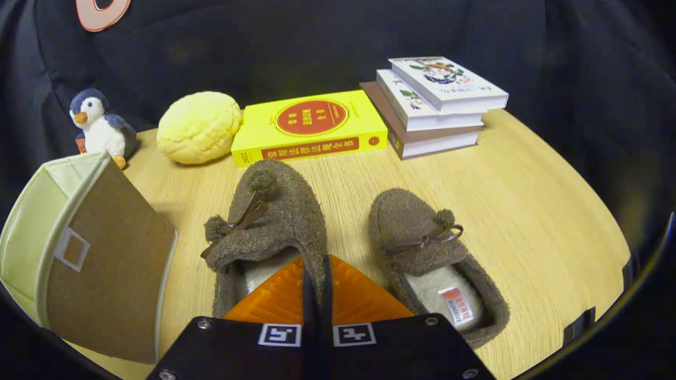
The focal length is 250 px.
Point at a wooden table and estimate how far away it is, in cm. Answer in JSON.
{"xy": [512, 205], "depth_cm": 27.0}
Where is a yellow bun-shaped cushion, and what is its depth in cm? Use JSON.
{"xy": [199, 127], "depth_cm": 37.1}
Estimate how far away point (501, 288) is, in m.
0.174
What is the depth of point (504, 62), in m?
0.606
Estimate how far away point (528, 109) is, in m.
0.687
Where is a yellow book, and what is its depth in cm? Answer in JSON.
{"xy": [311, 127], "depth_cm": 43.1}
